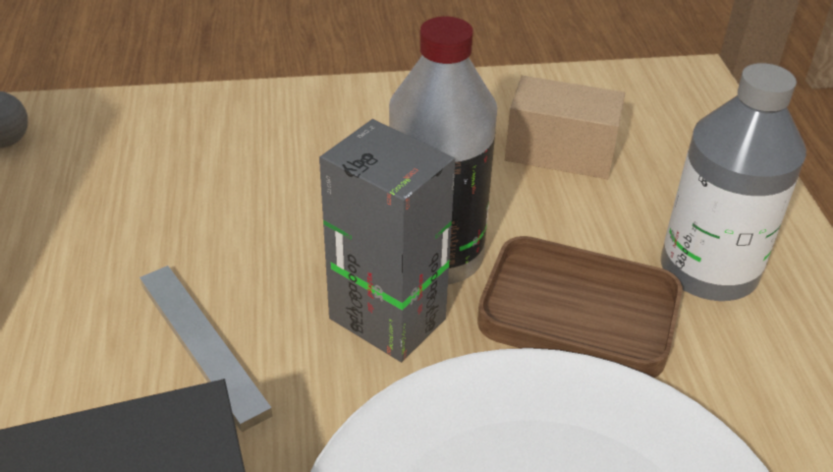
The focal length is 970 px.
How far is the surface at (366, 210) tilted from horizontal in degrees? 90 degrees
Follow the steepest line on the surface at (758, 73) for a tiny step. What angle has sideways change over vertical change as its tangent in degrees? 90 degrees
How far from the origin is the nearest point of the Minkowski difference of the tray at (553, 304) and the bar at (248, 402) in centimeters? 14.1 cm
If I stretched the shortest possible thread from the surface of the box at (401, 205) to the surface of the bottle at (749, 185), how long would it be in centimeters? 15.6 cm
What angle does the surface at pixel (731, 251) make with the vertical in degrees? 0 degrees
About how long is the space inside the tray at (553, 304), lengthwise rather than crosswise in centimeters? 11.4 cm
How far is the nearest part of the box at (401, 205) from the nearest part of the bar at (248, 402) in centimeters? 6.6 cm
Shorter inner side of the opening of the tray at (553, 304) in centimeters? 8.0 cm
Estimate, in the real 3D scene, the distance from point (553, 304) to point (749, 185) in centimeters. 14.2 cm
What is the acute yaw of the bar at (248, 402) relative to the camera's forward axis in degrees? 36 degrees
